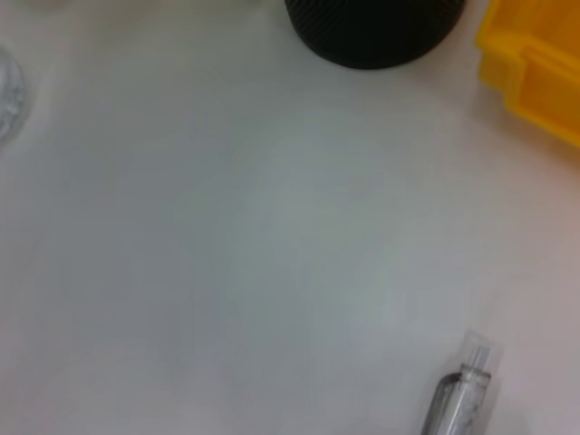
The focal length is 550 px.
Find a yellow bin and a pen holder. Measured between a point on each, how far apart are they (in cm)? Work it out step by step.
Yellow bin: pixel (535, 72), depth ~ 16.8 cm
Pen holder: pixel (372, 32), depth ~ 20.8 cm
Difference across the image ~ 5.1 cm
Depth difference = 20.8 - 16.8 = 4.0 cm
Total distance = sqrt(difference across the image**2 + depth difference**2) = sqrt(5.1**2 + 4.0**2) = 6.5 cm
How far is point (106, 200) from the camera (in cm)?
24.5
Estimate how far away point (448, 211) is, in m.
0.216
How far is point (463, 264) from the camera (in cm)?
21.0
